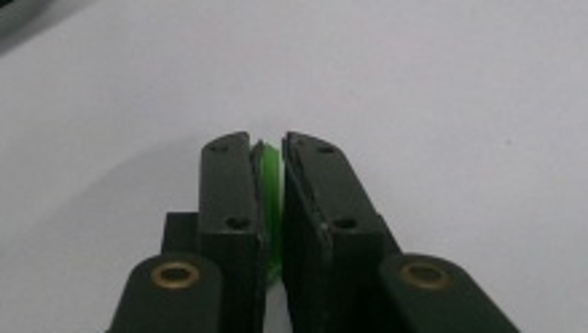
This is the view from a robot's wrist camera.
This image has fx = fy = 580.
(1) The spot at (x=149, y=237) vs the spot at (x=307, y=229): is the first one nearer the camera? Write 1 for yes and 0 for no.
Solution: 0
(2) Which has the larger depth value, the spot at (x=68, y=259) or the spot at (x=476, y=30)?
Solution: It's the spot at (x=476, y=30).
(3) What distance separates the spot at (x=390, y=302) from the camera?
Solution: I'd estimate 3 inches.
(4) How much distance separates the camera from the spot at (x=288, y=310)?
Solution: Close to 4 inches.
(5) What's the range from the camera to the spot at (x=6, y=20)?
Solution: The depth is 5 inches.
(6) Can you measure the spot at (x=68, y=259) to the spot at (x=476, y=30)?
Solution: Just about 4 inches.
